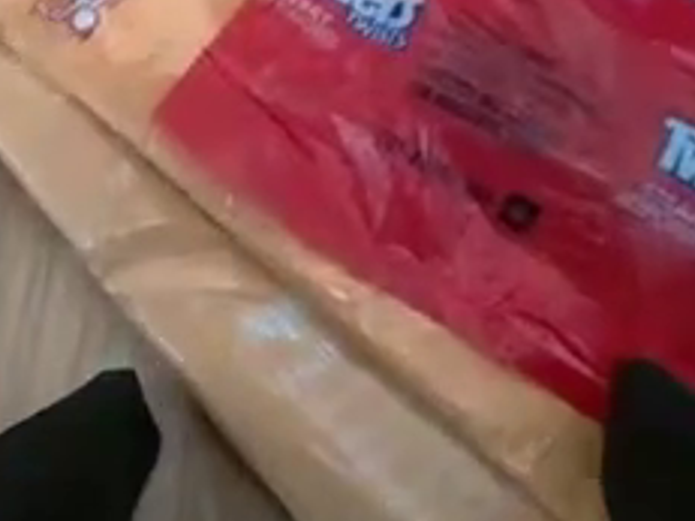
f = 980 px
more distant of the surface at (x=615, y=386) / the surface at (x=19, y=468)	the surface at (x=615, y=386)
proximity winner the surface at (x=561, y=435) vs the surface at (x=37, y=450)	the surface at (x=37, y=450)
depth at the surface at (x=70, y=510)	82 mm
